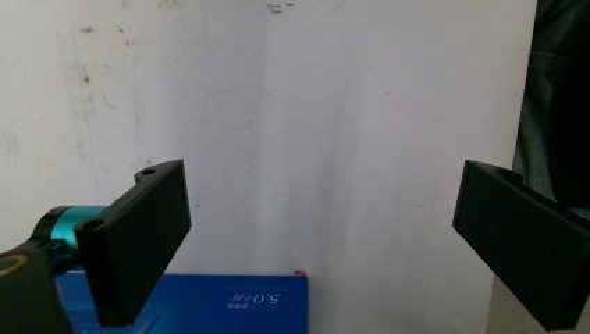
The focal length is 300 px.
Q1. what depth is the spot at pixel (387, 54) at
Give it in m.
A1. 0.195 metres

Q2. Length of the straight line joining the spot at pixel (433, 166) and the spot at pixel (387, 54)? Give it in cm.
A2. 8.2 centimetres

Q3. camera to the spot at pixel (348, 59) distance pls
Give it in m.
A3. 0.196 metres

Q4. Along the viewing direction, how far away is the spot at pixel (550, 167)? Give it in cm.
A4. 30.0 centimetres

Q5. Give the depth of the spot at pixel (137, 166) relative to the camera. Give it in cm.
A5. 21.8 centimetres

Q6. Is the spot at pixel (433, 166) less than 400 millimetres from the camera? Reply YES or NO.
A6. YES

